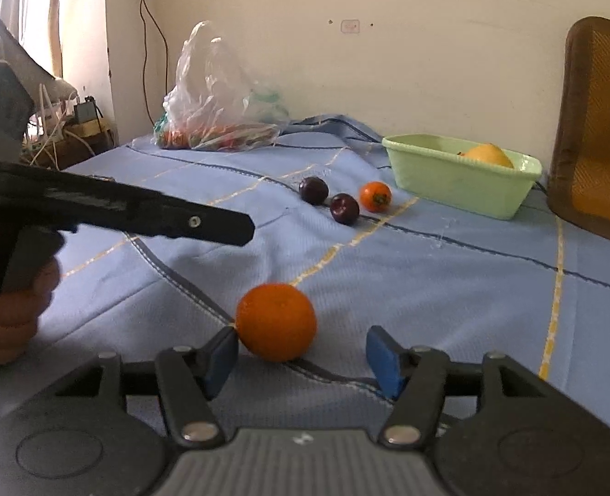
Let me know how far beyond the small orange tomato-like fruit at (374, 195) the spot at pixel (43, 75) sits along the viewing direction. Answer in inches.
My estimate is 11.4in.
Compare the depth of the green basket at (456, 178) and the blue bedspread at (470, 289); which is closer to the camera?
Pretty sure it's the blue bedspread.
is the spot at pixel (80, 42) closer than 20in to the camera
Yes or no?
No.
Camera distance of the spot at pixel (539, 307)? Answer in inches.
Looks like 6.9in.
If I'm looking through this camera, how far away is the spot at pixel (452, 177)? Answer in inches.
About 11.7in.
